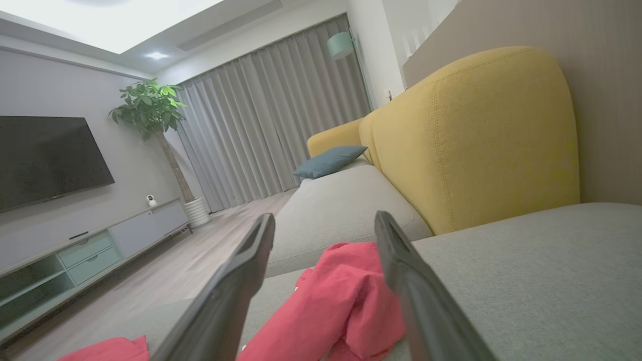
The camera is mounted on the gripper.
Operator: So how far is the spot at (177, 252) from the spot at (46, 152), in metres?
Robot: About 1.40 m
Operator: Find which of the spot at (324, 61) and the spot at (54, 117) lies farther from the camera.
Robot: The spot at (324, 61)
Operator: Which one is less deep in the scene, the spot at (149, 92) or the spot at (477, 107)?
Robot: The spot at (477, 107)
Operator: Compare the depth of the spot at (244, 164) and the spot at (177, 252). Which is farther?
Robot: The spot at (244, 164)
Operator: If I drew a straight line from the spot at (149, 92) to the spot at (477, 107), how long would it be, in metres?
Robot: About 3.74 m
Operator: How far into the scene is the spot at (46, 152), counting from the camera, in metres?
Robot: About 2.02 m
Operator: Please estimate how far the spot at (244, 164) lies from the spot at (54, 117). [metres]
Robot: About 2.18 m
